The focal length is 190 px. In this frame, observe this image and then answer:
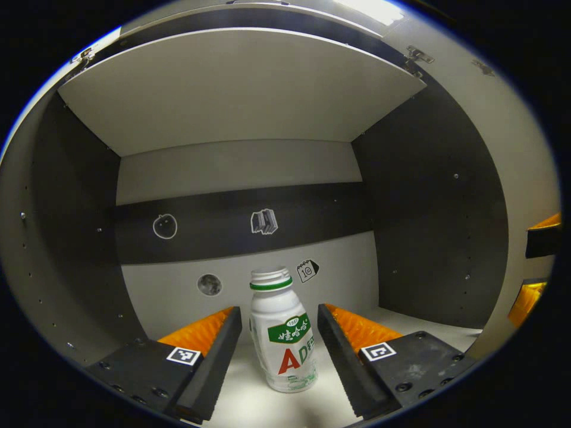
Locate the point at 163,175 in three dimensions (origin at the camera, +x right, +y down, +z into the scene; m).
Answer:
(-0.215, -0.079, 0.281)

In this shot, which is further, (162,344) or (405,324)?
(405,324)

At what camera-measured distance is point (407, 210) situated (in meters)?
0.28

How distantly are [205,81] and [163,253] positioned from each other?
0.971 ft

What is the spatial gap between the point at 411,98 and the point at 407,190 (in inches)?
7.22

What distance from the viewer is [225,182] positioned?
30.9cm

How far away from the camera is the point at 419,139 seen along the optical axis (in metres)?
0.22

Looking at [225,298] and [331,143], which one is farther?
[331,143]

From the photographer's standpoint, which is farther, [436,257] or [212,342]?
[436,257]

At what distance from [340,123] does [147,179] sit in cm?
37.5

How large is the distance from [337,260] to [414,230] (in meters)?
0.15

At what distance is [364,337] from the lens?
0.09m

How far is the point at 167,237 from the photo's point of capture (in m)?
0.27

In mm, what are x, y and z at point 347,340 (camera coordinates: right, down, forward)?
(39, 87, 87)

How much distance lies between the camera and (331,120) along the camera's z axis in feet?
0.98

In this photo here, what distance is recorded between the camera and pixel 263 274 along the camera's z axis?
15.2 centimetres

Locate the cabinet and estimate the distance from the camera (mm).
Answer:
(430,208), 233 mm

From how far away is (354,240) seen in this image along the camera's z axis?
356mm
